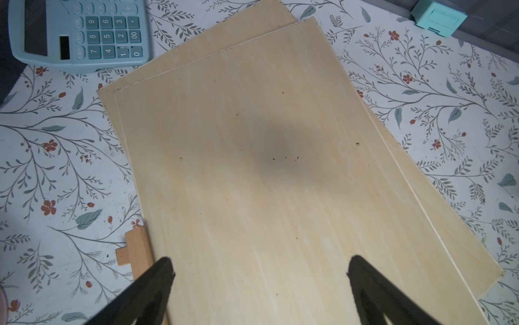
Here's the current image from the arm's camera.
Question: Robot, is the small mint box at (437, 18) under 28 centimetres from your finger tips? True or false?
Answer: False

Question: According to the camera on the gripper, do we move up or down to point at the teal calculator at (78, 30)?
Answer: Up

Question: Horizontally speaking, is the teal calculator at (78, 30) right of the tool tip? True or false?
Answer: False

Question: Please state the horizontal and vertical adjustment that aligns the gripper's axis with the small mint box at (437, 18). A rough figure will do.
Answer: Right: 29 centimetres, up: 15 centimetres

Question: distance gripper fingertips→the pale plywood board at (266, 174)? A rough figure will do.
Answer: 12 centimetres

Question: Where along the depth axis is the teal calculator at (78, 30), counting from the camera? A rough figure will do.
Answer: 25 centimetres

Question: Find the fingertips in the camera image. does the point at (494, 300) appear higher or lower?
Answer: Lower

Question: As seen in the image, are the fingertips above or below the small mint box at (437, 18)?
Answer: Below

